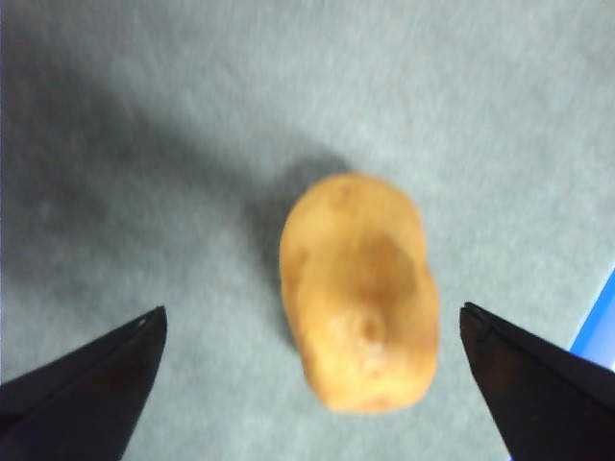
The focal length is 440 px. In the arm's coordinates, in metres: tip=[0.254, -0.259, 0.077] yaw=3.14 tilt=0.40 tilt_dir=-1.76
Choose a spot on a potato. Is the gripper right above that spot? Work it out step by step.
Potato: pixel (360, 293)
Going straight down, the gripper lands at: (310, 310)
Gap right in the picture ~ 0.017 m
Gap up in the picture ~ 0.006 m
Picture right, in the arm's axes = (cos(yaw), sin(yaw)) = (cos(3.14), sin(3.14)) = (-1.000, 0.002)
Picture up, in the arm's axes = (-sin(yaw), cos(yaw)) = (-0.002, -1.000)
Move = gap right * picture right + gap up * picture up = 0.017 * (-1.000, 0.002) + 0.006 * (-0.002, -1.000) = (-0.017, -0.006) m
Target = tip + move = (0.254, -0.259) + (-0.017, -0.006) = (0.237, -0.265) m
Distance to move = sqrt((-0.017)**2 + (-0.006)**2) = 0.018 m
Lined up (within 0.02 m)? 0.018 < 0.02, so yes
